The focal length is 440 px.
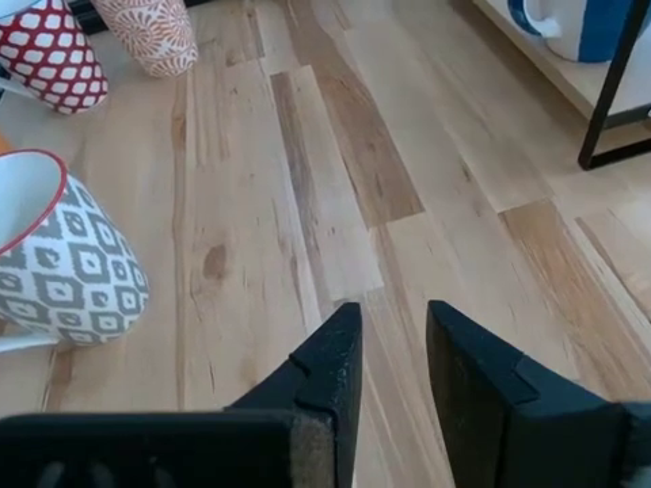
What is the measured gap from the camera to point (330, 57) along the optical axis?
17.86 inches

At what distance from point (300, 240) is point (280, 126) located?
136 mm

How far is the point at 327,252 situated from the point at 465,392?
230 mm

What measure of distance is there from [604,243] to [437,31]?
290 mm

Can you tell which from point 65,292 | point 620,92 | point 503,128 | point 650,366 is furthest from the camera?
point 503,128

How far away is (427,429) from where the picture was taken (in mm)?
222

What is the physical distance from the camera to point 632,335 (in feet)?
0.742

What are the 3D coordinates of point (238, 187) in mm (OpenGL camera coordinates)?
(-70, 46, -363)

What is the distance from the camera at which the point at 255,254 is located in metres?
0.316

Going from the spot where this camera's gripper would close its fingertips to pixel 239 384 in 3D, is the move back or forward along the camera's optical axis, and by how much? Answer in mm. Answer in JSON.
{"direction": "forward", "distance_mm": 151}

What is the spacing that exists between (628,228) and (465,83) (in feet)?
0.629

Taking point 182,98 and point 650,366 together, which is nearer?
point 650,366

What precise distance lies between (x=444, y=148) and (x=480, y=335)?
0.282m

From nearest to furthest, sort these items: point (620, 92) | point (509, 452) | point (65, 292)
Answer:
point (509, 452)
point (65, 292)
point (620, 92)

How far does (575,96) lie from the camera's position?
0.939 ft

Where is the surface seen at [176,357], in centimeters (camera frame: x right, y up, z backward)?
(-9.2, -7.0, -27.9)

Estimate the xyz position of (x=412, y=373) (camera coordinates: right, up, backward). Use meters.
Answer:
(0.049, -0.072, -0.241)

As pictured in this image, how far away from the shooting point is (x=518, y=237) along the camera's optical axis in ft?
0.913

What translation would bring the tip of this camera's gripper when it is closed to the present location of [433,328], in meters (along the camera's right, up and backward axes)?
(0.006, 0.000, 0.013)

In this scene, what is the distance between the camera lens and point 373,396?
0.238 meters

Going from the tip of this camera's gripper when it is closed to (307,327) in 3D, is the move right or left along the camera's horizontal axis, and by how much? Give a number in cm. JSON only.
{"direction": "left", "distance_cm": 2.9}

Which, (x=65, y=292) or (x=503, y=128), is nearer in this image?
(x=65, y=292)

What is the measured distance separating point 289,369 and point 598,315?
231mm

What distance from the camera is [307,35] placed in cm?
49.0

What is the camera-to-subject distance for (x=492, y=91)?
371 mm

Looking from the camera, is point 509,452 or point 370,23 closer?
point 509,452

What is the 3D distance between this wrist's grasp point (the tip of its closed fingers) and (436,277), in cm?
17.4
